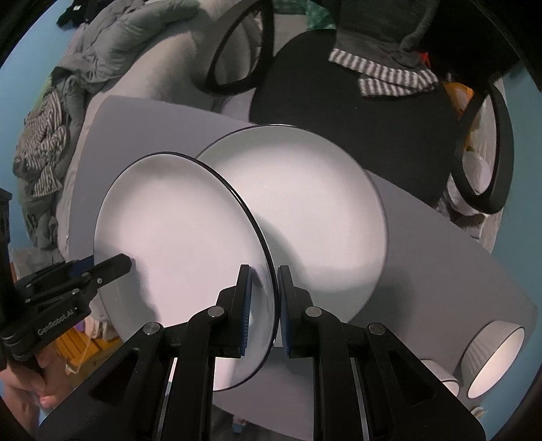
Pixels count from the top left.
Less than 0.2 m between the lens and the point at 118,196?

Yep

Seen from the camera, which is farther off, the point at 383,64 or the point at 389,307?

point at 383,64

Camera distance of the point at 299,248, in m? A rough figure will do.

0.17

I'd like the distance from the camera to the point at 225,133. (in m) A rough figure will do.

0.19

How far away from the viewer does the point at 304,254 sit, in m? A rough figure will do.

0.17

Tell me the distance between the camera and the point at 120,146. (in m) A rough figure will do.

0.23

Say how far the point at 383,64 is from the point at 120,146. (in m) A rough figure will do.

0.54

